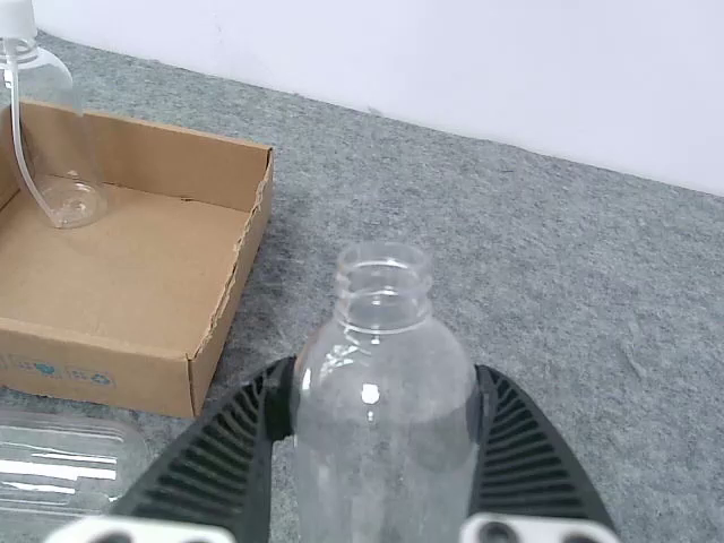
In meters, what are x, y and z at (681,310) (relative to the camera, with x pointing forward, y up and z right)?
(0.322, -0.024, 0.194)

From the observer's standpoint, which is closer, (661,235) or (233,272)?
(233,272)

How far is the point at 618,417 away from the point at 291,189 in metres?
0.232

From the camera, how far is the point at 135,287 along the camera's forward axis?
0.266 metres

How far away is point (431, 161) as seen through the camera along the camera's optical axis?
375 mm

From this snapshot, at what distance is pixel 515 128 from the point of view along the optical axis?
0.404 meters

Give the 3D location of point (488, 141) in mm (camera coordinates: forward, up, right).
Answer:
(402, 103, 91)

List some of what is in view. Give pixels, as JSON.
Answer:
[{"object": "upright clear bottle", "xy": [385, 284]}]

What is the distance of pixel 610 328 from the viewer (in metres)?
0.303

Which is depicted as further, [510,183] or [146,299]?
[510,183]

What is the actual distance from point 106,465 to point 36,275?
0.111m

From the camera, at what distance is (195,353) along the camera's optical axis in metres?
0.202

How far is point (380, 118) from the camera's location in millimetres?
399

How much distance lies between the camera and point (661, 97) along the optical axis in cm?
37.0

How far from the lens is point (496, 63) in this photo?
373mm

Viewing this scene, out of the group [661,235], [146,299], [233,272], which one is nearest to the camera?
[233,272]

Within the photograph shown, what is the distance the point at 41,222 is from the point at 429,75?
0.907 ft

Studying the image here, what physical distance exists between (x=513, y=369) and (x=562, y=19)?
0.788 ft
